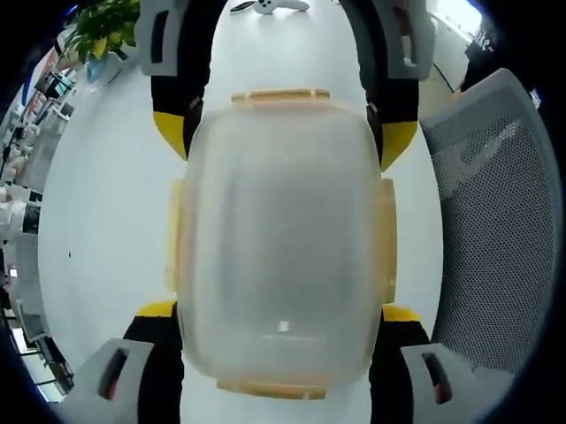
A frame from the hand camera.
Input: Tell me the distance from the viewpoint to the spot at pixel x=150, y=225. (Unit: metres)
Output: Approx. 0.170 metres.
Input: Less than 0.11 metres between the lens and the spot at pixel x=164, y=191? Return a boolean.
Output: False
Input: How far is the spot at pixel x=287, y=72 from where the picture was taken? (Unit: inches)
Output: Approx. 7.4 inches.
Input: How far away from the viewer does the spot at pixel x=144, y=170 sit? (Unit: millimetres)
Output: Approx. 183 millimetres.
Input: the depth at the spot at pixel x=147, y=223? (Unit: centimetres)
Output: Approx. 17.1 centimetres.
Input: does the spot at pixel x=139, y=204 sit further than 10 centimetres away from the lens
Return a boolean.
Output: True
